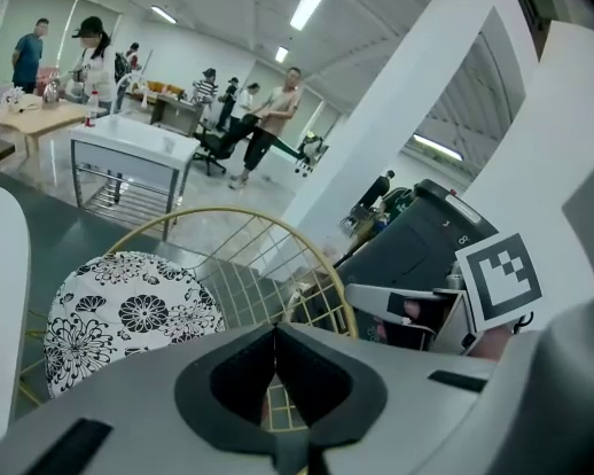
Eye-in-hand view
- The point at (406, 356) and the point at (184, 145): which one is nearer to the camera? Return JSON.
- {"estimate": "point at (406, 356)"}
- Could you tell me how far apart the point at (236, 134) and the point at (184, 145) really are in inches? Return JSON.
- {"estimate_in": 67.2}
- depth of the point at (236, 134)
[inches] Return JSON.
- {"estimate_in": 87.8}
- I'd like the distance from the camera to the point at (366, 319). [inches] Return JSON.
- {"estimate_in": 23.2}
